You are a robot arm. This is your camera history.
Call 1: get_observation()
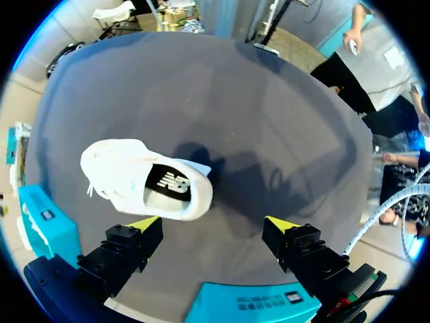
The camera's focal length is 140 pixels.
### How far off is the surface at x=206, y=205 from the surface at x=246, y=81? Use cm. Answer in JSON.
{"answer_cm": 27.7}

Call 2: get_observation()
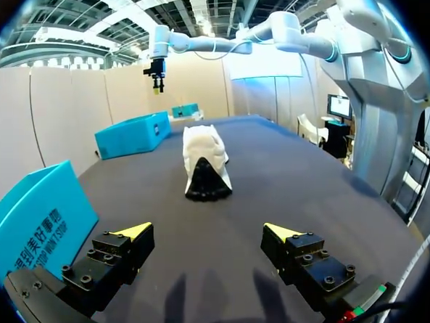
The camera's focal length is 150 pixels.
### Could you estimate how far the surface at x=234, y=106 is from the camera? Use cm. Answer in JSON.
{"answer_cm": 241.9}

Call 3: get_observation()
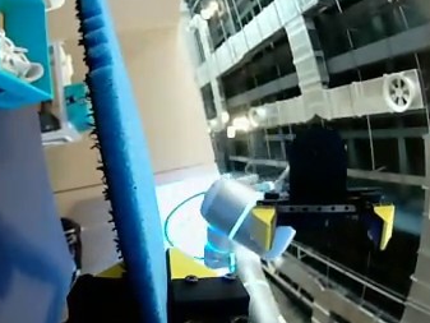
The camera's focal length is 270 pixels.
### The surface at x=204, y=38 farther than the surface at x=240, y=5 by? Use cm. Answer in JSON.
{"answer_cm": 137.3}

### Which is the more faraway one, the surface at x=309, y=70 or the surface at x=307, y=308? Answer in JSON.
{"answer": "surface at x=307, y=308"}

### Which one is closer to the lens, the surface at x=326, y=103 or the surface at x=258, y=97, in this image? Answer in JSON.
{"answer": "surface at x=326, y=103"}

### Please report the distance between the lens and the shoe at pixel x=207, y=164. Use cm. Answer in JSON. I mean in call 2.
{"answer_cm": 25.7}

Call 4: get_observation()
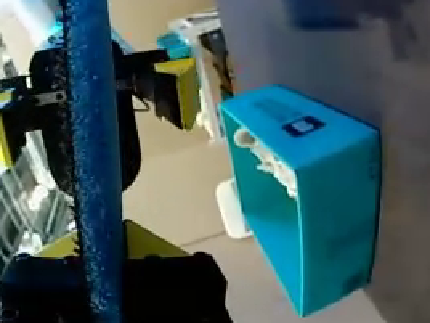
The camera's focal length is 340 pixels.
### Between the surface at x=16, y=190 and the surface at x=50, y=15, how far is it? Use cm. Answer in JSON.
{"answer_cm": 730.4}

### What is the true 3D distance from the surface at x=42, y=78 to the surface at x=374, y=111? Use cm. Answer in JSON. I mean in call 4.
{"answer_cm": 40.6}

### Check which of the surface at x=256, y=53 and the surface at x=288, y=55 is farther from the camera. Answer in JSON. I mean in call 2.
{"answer": "surface at x=256, y=53"}

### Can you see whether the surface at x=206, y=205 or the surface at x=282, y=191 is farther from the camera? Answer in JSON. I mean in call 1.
{"answer": "surface at x=282, y=191"}

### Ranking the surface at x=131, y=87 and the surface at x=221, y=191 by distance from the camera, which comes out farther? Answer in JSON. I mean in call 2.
{"answer": "surface at x=131, y=87"}

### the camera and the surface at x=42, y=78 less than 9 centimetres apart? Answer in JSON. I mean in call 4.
{"answer": false}

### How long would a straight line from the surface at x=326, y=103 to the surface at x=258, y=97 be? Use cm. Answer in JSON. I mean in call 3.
{"answer_cm": 227.3}

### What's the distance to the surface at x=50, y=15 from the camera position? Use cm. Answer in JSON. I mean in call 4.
{"answer_cm": 29.0}

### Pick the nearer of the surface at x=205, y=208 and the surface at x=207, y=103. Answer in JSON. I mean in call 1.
{"answer": "surface at x=205, y=208"}

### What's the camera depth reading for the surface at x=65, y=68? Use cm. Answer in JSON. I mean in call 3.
{"answer_cm": 183.8}

